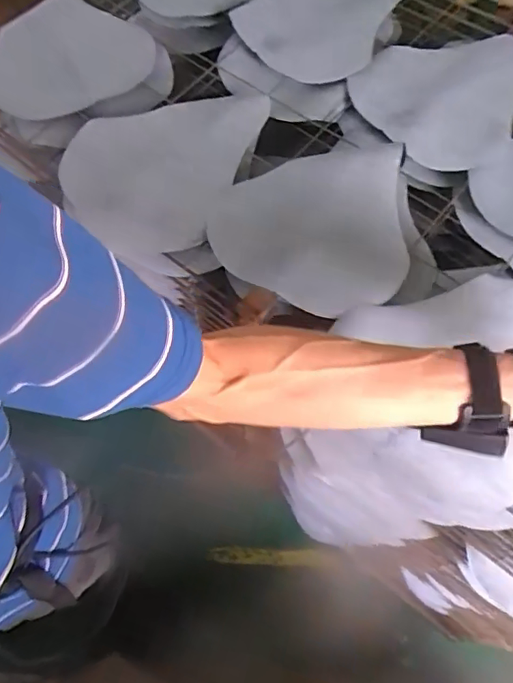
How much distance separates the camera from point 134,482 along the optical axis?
1.427m

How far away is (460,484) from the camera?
56.4cm

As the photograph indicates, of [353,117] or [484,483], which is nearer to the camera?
[484,483]

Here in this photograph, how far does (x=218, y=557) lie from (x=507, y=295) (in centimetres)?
110.2

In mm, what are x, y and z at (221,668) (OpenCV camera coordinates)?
(-89, 821, 1376)

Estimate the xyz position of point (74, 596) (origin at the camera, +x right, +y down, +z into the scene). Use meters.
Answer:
(-0.211, 0.294, 0.623)

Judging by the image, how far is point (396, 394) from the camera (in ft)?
1.368

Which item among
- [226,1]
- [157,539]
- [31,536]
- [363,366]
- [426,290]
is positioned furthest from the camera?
[157,539]

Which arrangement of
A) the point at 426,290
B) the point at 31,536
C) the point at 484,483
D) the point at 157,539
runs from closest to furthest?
1. the point at 31,536
2. the point at 484,483
3. the point at 426,290
4. the point at 157,539

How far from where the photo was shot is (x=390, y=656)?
133.1 cm

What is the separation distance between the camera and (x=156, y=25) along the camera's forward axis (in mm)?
899

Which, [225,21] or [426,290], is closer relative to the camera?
[426,290]

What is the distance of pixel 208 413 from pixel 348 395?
11.0 centimetres

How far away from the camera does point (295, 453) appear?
80.7 centimetres

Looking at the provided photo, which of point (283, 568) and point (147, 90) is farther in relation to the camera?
point (283, 568)

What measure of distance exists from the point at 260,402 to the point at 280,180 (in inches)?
14.84

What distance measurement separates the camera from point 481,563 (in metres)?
0.706

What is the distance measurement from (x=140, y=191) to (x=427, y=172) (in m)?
0.389

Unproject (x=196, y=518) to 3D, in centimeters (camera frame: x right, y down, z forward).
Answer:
(-15.9, 46.9, 143.7)

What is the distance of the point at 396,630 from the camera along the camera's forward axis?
1.352 m

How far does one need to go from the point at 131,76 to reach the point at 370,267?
0.486 m

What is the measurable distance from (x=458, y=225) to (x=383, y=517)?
1.446 feet

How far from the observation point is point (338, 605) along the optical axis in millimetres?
1409
